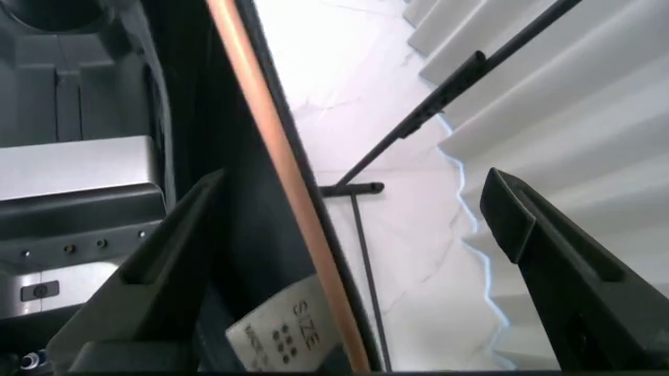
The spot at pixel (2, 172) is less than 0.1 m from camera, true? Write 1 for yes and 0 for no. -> 0
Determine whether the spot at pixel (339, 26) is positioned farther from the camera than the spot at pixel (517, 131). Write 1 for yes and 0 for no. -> 1
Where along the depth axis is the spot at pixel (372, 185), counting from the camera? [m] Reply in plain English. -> Measured from the camera, the spot at pixel (372, 185) is 1.29 m away.
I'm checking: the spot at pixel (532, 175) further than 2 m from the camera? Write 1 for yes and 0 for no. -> 0
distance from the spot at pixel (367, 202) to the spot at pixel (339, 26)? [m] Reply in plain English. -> A straight line from the spot at pixel (367, 202) to the spot at pixel (339, 26) would be 0.82 m long.
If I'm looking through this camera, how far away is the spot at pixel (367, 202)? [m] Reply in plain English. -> Seen from the camera, the spot at pixel (367, 202) lies at a depth of 1.29 m.
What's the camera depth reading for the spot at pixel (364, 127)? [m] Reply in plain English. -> From the look of it, the spot at pixel (364, 127) is 1.39 m from the camera.
